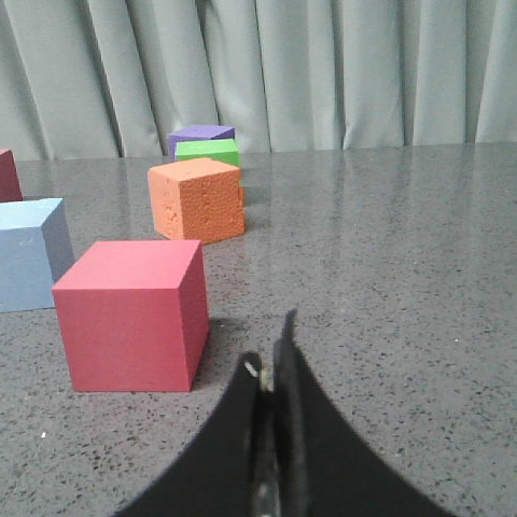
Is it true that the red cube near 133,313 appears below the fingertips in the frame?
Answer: no
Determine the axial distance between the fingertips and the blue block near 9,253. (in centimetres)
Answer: 22 centimetres
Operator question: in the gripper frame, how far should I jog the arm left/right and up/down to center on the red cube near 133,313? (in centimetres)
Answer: left 7 centimetres, down 5 centimetres
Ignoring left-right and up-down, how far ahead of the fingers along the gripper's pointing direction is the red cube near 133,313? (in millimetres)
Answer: 128 millimetres
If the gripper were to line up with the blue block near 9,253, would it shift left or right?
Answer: left
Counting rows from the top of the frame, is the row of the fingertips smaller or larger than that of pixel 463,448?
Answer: smaller
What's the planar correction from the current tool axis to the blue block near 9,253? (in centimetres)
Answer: left 17 centimetres, down 6 centimetres
